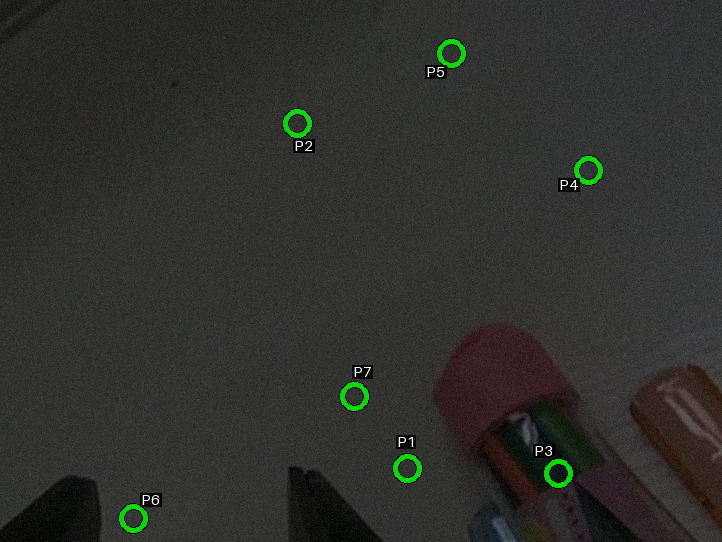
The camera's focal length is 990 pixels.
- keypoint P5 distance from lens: 44.0 centimeters
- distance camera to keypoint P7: 39.3 centimeters
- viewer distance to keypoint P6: 41.6 centimeters
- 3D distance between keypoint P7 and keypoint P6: 11.5 centimeters
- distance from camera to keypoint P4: 38.9 centimeters
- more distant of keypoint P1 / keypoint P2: Keypoint P2
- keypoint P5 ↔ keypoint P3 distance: 20.5 centimeters
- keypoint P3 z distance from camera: 30.7 centimeters
